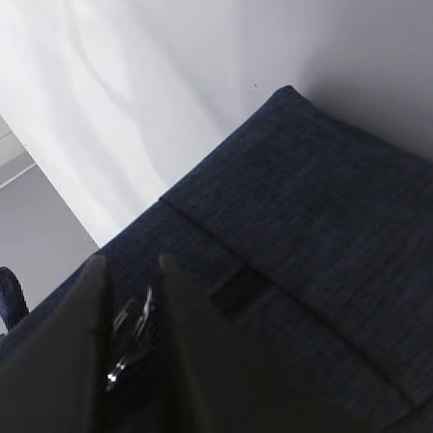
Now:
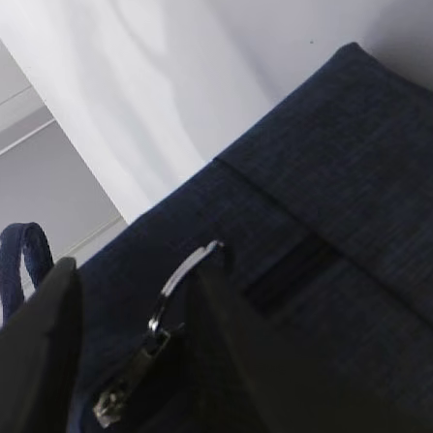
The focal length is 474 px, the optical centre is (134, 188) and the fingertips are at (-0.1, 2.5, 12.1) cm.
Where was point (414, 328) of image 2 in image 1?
[339, 351]
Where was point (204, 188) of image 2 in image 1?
[150, 226]
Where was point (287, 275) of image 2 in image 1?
[223, 305]
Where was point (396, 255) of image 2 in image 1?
[321, 281]
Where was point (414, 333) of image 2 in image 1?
[339, 356]
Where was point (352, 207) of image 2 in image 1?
[281, 238]
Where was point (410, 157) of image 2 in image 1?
[335, 190]
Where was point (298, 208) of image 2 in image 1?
[233, 241]
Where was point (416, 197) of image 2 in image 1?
[341, 226]
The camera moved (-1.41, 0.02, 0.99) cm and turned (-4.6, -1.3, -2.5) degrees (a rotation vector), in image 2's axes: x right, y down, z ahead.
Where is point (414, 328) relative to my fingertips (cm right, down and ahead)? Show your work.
Match in image 1: (339, 351)
Lens distortion: small
Corrected for the turn = (339, 351) rotated by (4.6, 1.3, 2.5) degrees = (340, 320)
Disparity in x = 340 - 414 = -74 px
Pixels from centre = 340 - 134 = 206 px
Depth = (focal length * move right - pixels from centre * move ahead) / disparity = (474 * (-1.41) - 206 * 0.99) / (-74) = (-668.34 - 203.94) / (-74) = -872.28 / (-74) = 11.8 cm
Right of the camera = (x - centre x) * depth / focal length = (414 - 134) * 11.8 / 474 = 7.0 cm
Down from the camera = (y - centre y) * depth / focal length = (328 - 188) * 11.8 / 474 = 3.5 cm
Offset = (right, down, depth) - fingertips = (7.0, 3.5, 11.8) - (-0.1, 2.5, 12.1) = (7.1, 1.0, -0.3) cm
Between the fingers? no
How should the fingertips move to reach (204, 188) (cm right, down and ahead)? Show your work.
Match in image 1: (150, 226)
Lens distortion: small
Corrected for the turn = (150, 226) rotated by (4.6, 1.3, 2.5) degrees = (160, 189)
Disparity in x = 160 - 204 = -44 px
Pixels from centre = 160 - 134 = 26 px
Depth = (focal length * move right - pixels from centre * move ahead) / disparity = (474 * (-1.41) - 26 * 0.99) / (-44) = (-668.34 - 25.74) / (-44) = -694.08 / (-44) = 15.8 cm
Right of the camera = (x - centre x) * depth / focal length = (204 - 134) * 15.8 / 474 = 2.3 cm
Down from the camera = (y - centre y) * depth / focal length = (188 - 188) * 15.8 / 474 = 0.0 cm
Offset = (right, down, depth) - fingertips = (2.3, 0.0, 15.8) - (-0.1, 2.5, 12.1) = (2.4, -2.5, 3.7) cm
Between the fingers? no
